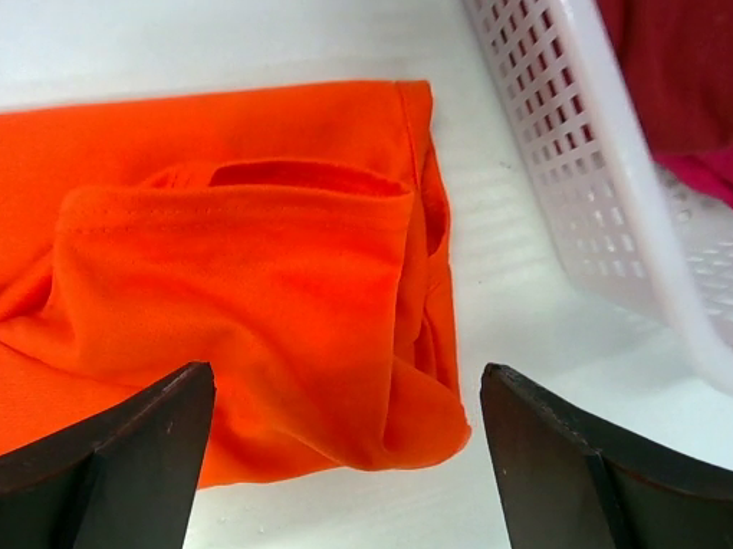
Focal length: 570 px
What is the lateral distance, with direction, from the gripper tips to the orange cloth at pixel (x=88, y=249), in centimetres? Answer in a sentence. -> Laterally, the orange cloth at pixel (x=88, y=249) lies away from the gripper tips by 7.8 cm left.
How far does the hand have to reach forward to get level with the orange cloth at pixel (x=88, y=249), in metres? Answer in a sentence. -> The forward distance from the fingertips along the tool axis to the orange cloth at pixel (x=88, y=249) is 0.041 m.
